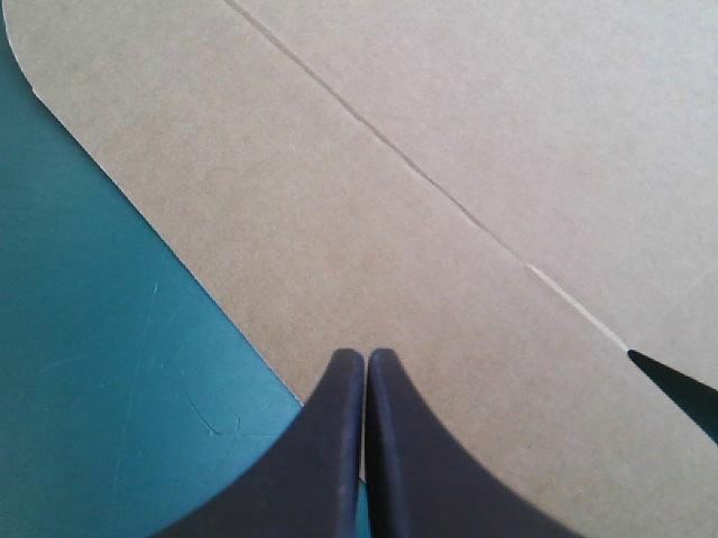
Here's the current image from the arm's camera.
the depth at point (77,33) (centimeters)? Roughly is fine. 29 centimeters
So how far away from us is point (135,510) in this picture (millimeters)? 203 millimeters
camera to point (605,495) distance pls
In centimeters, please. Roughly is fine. 20 centimeters
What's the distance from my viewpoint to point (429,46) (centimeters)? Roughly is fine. 29 centimeters
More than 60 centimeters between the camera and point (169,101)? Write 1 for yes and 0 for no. 0
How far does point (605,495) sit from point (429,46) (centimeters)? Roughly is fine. 22 centimeters
